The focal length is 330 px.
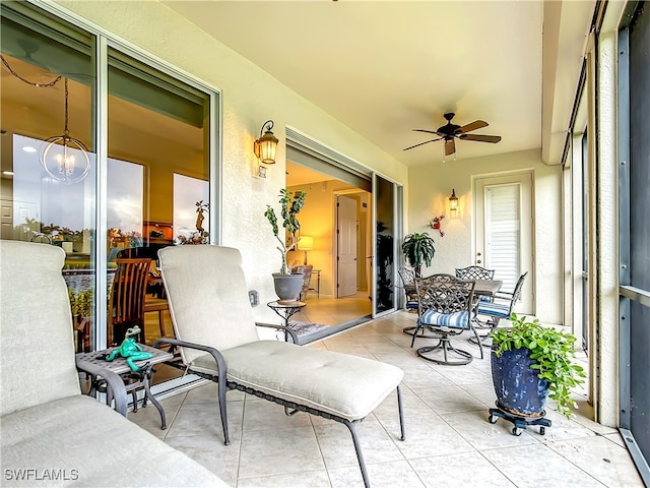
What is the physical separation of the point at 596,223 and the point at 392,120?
286cm

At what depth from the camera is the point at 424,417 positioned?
2.11 metres

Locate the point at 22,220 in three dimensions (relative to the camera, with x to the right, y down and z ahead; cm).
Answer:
(-211, -17, 230)

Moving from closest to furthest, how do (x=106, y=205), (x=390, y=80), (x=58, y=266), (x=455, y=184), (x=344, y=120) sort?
(x=58, y=266) → (x=106, y=205) → (x=390, y=80) → (x=344, y=120) → (x=455, y=184)

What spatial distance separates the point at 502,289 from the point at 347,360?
16.7ft

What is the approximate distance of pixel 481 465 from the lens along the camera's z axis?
1626mm

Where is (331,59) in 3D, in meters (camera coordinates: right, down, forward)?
(0.06, -1.68, 3.01)

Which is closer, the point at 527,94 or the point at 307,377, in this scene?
the point at 307,377

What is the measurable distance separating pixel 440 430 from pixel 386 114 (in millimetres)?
3552

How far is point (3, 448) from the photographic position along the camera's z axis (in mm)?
986

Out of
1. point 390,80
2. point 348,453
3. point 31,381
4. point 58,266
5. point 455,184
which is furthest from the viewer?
point 455,184

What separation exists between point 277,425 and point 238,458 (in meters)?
0.37

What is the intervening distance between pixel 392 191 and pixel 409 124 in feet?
5.69

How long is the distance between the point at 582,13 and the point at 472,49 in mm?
1001

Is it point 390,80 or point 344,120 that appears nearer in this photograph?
point 390,80

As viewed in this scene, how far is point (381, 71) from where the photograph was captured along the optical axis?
3.21 m

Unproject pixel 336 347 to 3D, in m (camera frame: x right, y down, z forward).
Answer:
(0.13, 1.16, 3.72)

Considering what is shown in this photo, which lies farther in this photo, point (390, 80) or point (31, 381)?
point (390, 80)

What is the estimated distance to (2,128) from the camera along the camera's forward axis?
248 cm

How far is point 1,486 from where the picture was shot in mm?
852

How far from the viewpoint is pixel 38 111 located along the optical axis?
8.05 ft

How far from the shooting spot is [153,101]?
2.54m

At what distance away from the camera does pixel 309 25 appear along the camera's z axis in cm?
257
